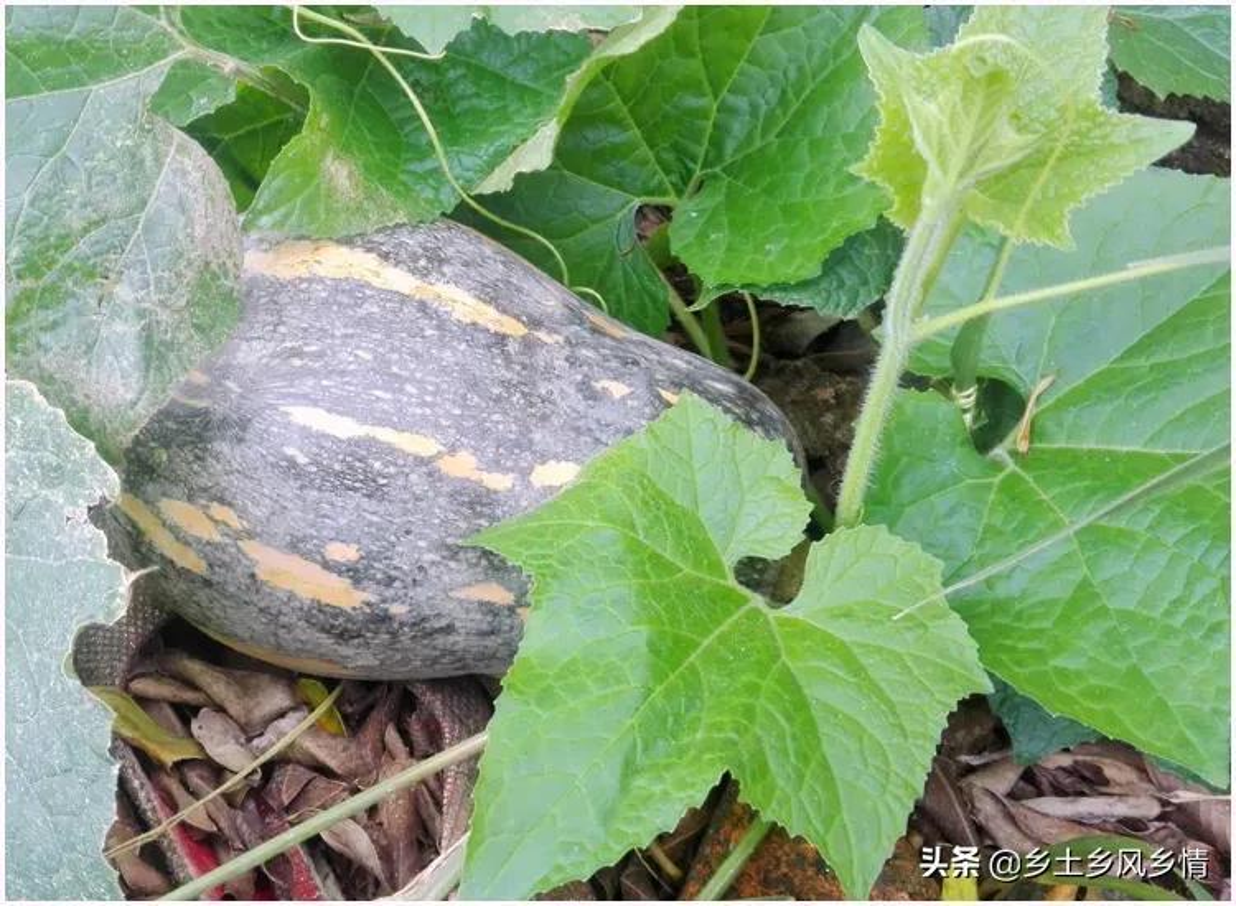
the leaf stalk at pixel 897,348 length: 13.1 cm
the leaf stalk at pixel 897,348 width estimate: 0.9 cm
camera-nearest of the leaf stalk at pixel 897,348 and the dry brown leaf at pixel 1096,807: the leaf stalk
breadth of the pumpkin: 19.8 cm
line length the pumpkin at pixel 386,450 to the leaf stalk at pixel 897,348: 20.8 cm
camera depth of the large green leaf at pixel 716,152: 91.4 cm
